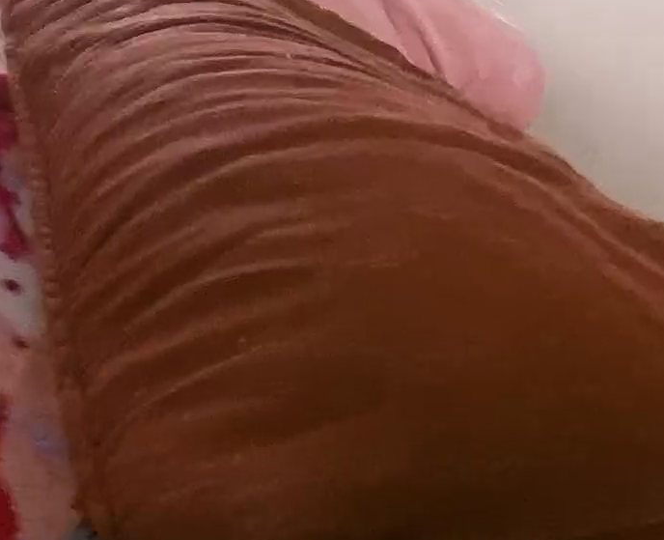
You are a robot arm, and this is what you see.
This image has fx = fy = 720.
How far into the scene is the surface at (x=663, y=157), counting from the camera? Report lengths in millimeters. 1406 mm
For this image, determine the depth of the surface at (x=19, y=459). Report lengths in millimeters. 189 mm
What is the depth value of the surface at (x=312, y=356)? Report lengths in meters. 0.129 m
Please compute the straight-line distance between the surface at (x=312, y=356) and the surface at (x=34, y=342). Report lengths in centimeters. 14.5 cm
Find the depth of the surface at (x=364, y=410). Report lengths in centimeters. 12.7 cm
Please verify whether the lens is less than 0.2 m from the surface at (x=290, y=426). Yes
